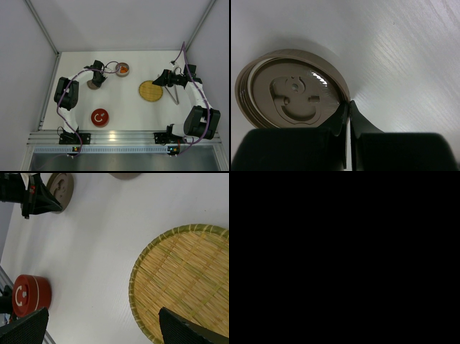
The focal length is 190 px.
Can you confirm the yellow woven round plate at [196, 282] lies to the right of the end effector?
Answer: Yes.
